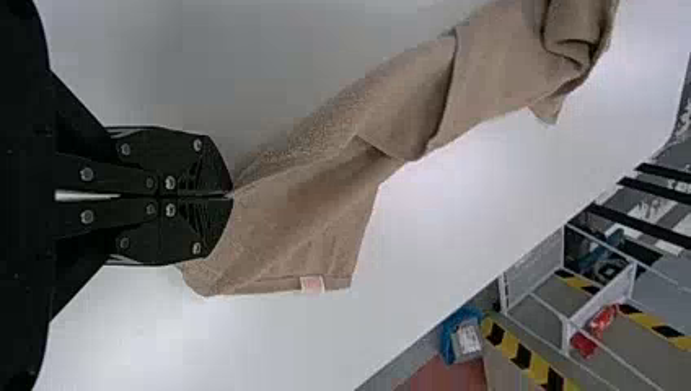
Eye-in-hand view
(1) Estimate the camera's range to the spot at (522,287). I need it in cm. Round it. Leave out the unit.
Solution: 216
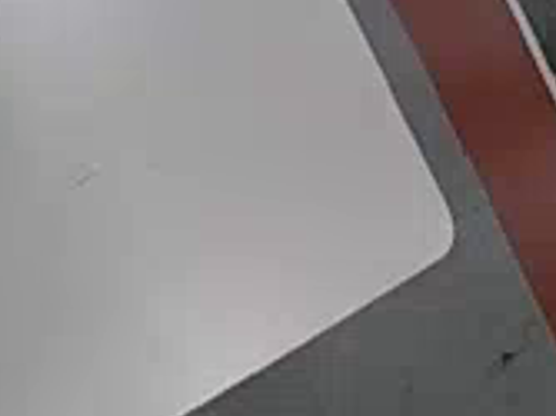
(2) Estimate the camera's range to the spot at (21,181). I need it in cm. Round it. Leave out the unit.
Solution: 37
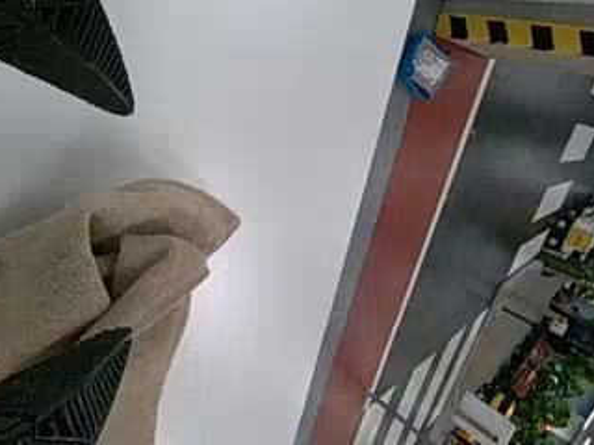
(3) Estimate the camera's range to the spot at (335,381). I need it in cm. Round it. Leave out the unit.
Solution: 293
